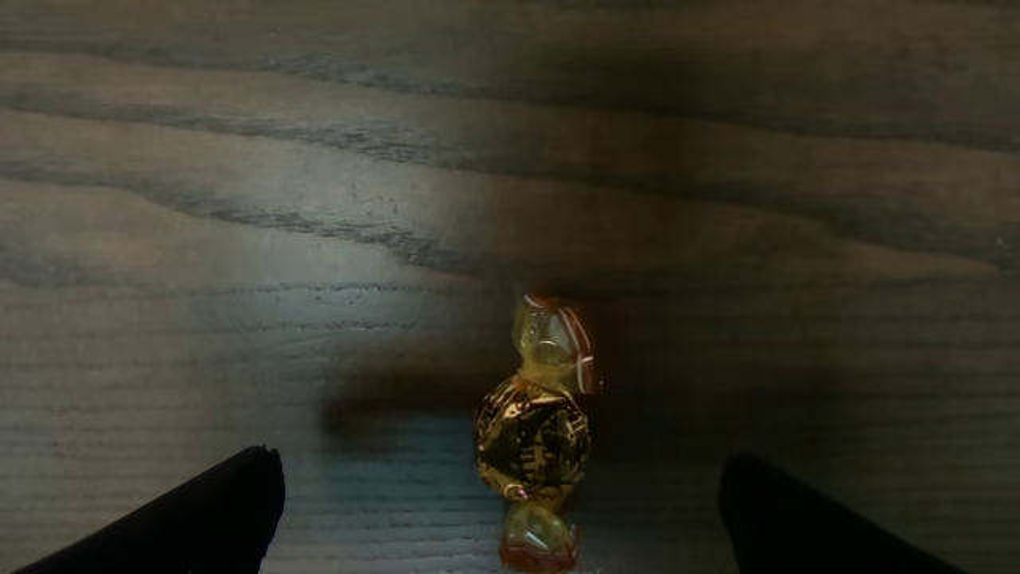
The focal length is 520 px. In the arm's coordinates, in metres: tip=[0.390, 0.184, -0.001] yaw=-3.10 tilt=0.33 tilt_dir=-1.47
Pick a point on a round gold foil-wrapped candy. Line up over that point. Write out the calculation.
Round gold foil-wrapped candy: pixel (534, 444)
Spot straight below the gripper: (508, 452)
Gap right in the picture ≈ 0.004 m
Gap up in the picture ≈ 0.003 m
Picture right, in the arm's axes = (cos(yaw), sin(yaw)) = (cos(-3.10), sin(-3.10)) = (-0.999, -0.042)
Picture up, in the arm's axes = (-sin(yaw), cos(yaw)) = (0.042, -0.999)
Move = gap right × picture right + gap up × picture up = 0.004 × (-0.999, -0.042) + 0.003 × (0.042, -0.999) = (-0.004, -0.003) m
New position = tip + move = (0.390, 0.184) + (-0.004, -0.003) = (0.386, 0.181) m
Distance to move = √((-0.004)² + (-0.003)²) = 0.005 m
Lined up before moving (within 0.02 m)? 0.005 < 0.02, so yes
